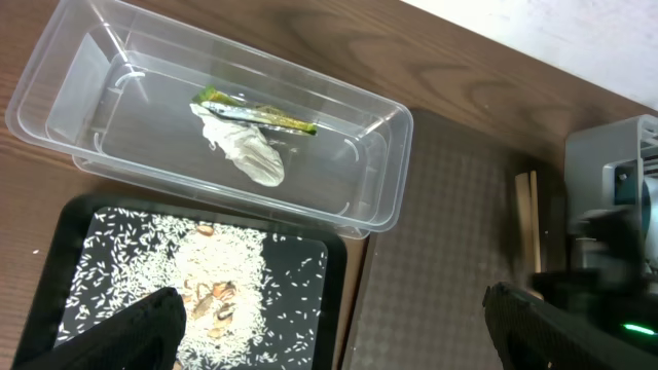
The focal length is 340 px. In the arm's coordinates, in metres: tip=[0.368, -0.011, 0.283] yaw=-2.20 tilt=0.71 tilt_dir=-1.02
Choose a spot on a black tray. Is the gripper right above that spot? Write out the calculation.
Black tray: at (46, 312)
Spot straight below the gripper: (247, 263)
Gap right in the image ≈ -0.175 m
Gap up in the image ≈ -0.043 m
Image right, in the arm's axes = (cos(yaw), sin(yaw)) = (cos(-2.20), sin(-2.20)) = (-0.589, -0.808)
Image up, in the arm's axes = (-sin(yaw), cos(yaw)) = (0.808, -0.589)
Move = gap right · image right + gap up · image up = -0.175 · (-0.589, -0.808) + (-0.043) · (0.808, -0.589) = (0.068, 0.167) m
Goal = tip + move = (0.368, -0.011) + (0.068, 0.167) = (0.436, 0.156) m
Length of the move = √(0.068² + 0.167²) = 0.180 m
Lined up (within 0.02 m)? 0.180 ≥ 0.02, so no
